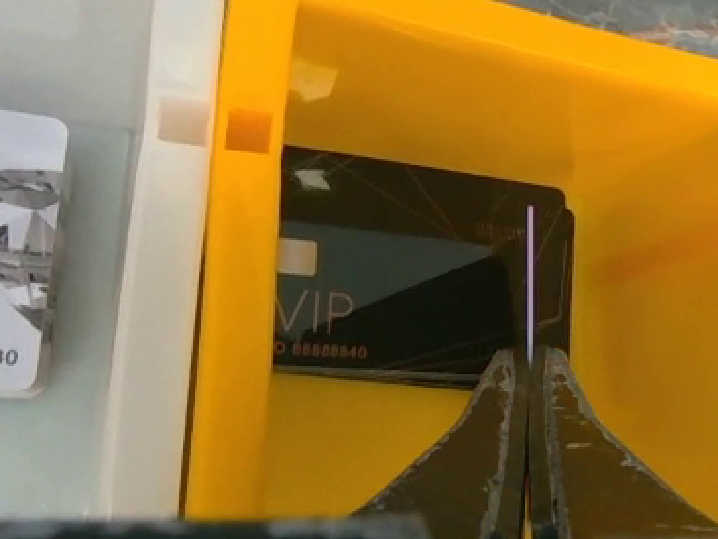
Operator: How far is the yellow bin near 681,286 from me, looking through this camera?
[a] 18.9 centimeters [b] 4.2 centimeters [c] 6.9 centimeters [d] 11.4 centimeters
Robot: a
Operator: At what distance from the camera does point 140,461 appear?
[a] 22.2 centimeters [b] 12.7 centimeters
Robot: b
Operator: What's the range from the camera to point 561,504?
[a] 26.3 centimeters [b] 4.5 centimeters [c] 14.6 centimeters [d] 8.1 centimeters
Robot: d
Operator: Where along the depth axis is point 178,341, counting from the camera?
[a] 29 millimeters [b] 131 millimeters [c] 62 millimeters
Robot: b
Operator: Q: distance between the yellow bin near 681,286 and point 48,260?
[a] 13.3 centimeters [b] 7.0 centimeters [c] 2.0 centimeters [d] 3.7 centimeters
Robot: a
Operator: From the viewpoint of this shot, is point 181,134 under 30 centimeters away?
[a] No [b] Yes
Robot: b
